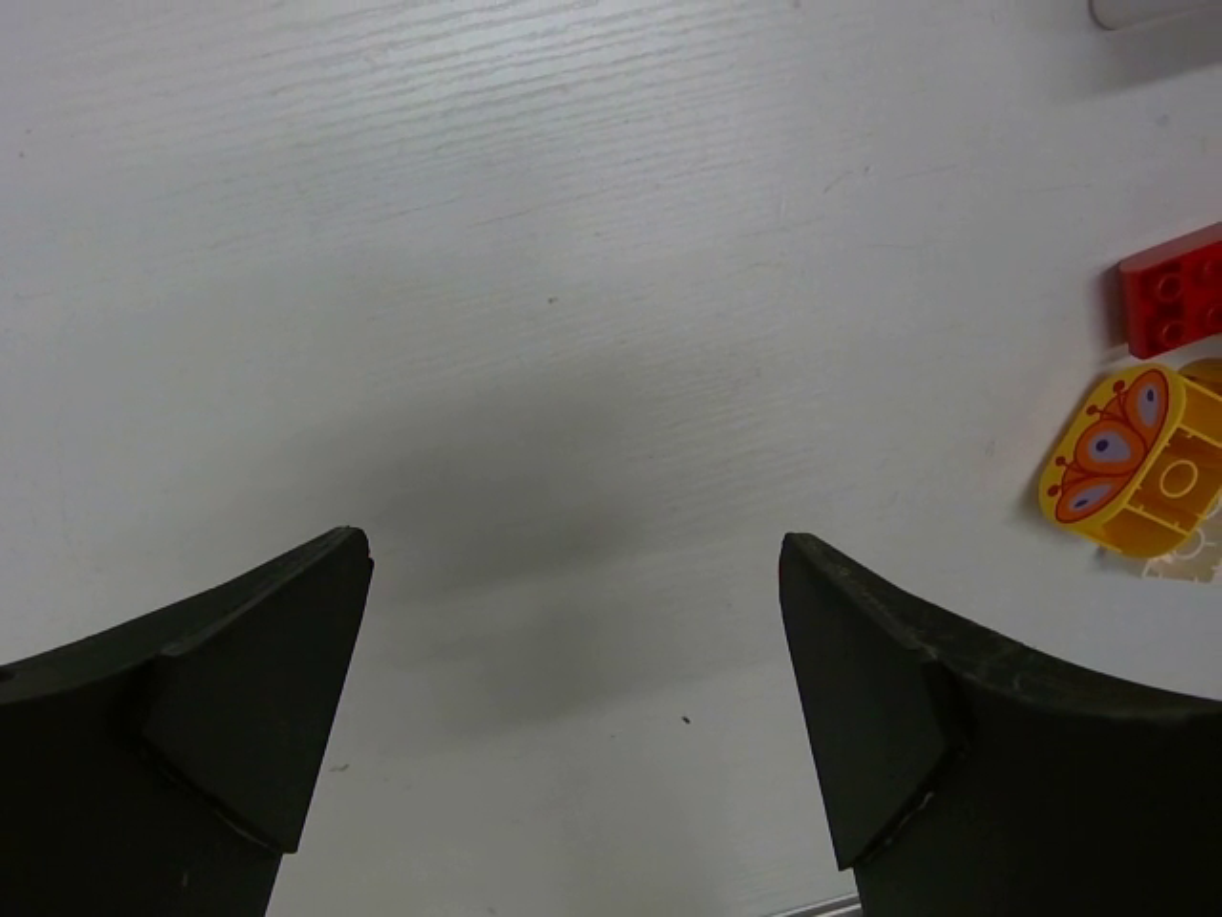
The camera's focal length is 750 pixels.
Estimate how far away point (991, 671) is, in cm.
7.8
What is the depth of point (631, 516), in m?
0.274
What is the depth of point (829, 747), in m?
0.118
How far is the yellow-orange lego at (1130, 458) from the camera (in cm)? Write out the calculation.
Real span ≈ 6.6 cm
Edges: (1130, 369), (1130, 554)
Span in the image = 554 − 369 = 185 px
Depth = focal length × real span ÷ span in the image = 750 × 6.6 ÷ 185 = 26.8 cm
